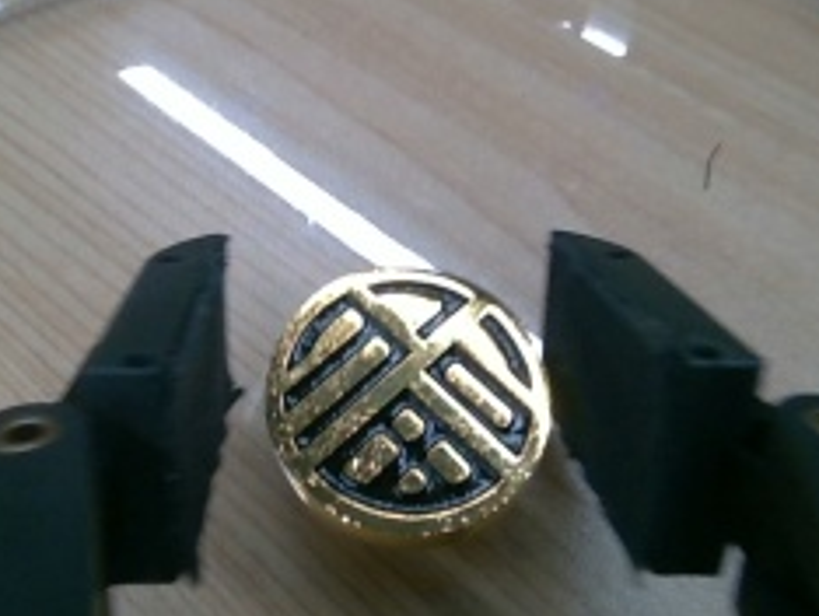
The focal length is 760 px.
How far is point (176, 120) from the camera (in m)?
0.150
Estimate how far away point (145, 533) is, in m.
0.065
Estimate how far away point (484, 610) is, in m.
0.102
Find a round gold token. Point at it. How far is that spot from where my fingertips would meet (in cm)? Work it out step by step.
Where the fingertips would meet: at (384, 282), depth ≈ 11.2 cm
Round gold token: at (411, 421), depth ≈ 9.2 cm
Ahead = object depth - fingertip depth = 9.2 - 11.2 = -2.0 cm
Right of the fingertips ≈ 0.2 cm
Down from the fingertips ≈ 1.6 cm
Total distance = sqrt(ahead^2 + right^2 + down^2) = sqrt((-2.0)^2 + 0.2^2 + 1.6^2) = 2.6 cm
